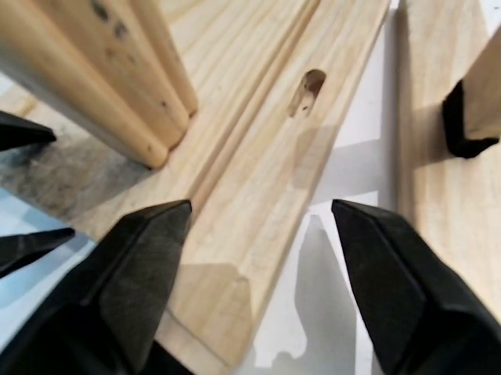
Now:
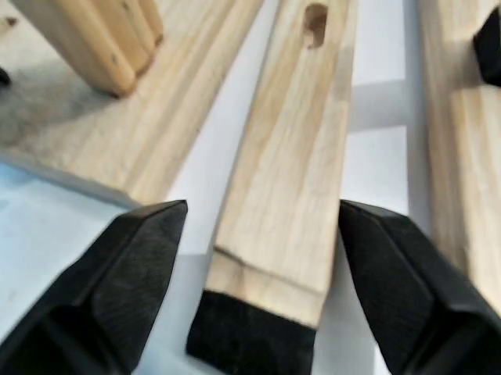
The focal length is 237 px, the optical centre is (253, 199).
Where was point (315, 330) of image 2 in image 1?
out of view
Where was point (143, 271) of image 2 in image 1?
on the gripper
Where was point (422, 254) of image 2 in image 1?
on the gripper
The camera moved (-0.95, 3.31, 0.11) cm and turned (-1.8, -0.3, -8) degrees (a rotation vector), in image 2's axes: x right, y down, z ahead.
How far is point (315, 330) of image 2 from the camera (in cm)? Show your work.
In image 1: out of view, so can't triangulate
Estimated depth ≈ 7.4 cm
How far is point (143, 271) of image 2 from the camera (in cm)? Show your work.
In image 1: it moves with the camera, so can't triangulate
Estimated depth ≈ 6.6 cm
